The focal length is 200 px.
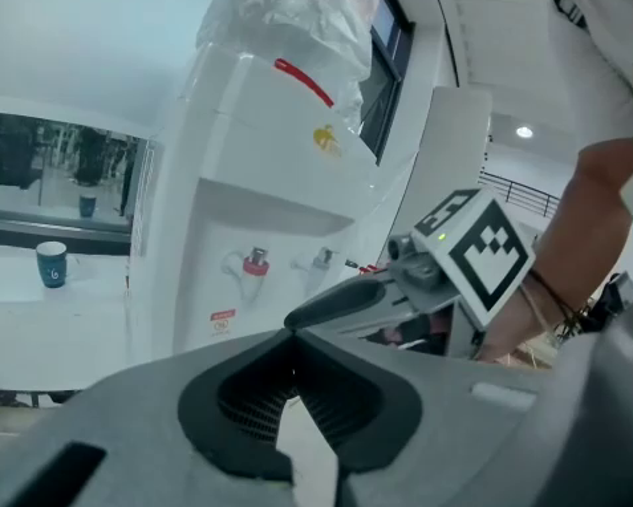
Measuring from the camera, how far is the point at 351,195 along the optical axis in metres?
0.273

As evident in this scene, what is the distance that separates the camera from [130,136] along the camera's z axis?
41.8 centimetres

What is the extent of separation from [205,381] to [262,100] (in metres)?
0.180

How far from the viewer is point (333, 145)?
0.207 metres

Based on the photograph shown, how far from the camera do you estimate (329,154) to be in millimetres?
208

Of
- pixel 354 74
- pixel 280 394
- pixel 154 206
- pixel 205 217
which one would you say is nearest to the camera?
pixel 280 394

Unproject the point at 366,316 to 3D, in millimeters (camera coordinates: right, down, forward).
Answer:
(33, 42, 130)

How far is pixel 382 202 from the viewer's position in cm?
137.1

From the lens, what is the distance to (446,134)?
1099 millimetres

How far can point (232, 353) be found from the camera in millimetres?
74

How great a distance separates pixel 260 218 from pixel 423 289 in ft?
0.584

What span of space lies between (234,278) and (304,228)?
117mm

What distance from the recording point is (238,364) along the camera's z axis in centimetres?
6.7

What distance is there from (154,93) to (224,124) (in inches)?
26.57

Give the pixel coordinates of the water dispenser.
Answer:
(264,202)

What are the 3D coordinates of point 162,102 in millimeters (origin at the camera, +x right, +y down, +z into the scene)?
(-499, -494, 437)

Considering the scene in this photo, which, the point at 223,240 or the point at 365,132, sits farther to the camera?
the point at 365,132

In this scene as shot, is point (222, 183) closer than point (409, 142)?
Yes

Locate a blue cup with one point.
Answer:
[53, 263]
